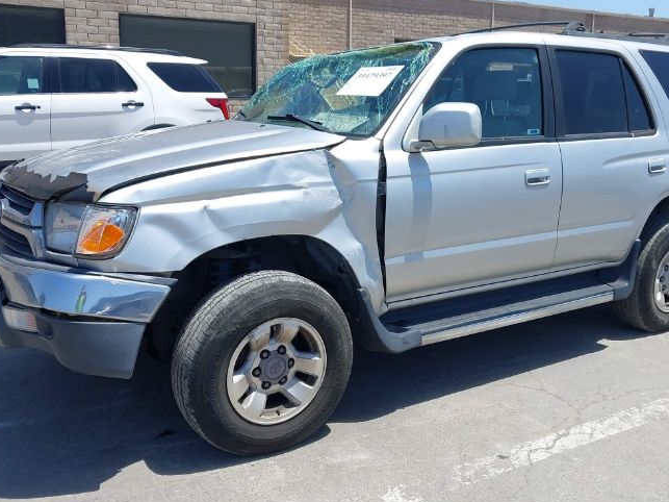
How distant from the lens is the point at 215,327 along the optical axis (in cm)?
315

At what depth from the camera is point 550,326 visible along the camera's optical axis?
544cm

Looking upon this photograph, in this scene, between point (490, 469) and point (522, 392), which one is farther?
point (522, 392)

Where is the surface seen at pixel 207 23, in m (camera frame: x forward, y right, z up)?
(15.11, -2.62, 4.69)

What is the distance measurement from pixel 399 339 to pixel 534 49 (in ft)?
6.60

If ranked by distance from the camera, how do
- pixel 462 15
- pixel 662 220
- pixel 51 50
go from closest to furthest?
pixel 662 220 < pixel 51 50 < pixel 462 15

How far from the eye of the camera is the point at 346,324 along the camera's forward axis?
3541 mm

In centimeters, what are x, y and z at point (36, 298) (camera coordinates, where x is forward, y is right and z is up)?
(308, -125, -20)

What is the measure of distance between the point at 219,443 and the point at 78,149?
176 cm

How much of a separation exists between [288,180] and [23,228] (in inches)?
48.5

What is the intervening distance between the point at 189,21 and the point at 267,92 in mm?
11001

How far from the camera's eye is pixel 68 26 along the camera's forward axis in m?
13.7

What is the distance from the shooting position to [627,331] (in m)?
5.32

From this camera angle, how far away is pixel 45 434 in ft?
11.8

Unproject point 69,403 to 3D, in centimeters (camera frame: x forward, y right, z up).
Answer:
(395, -143, -82)

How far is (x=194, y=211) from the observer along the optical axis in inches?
124

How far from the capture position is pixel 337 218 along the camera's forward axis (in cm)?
353

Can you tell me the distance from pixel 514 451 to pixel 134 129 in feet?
24.9

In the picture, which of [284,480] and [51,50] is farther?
[51,50]

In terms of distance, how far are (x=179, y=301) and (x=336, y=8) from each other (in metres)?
19.3

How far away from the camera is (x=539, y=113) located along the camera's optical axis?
435cm

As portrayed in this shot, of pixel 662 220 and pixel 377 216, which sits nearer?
pixel 377 216

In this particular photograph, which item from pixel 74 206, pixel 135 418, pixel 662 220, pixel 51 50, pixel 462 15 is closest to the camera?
pixel 74 206
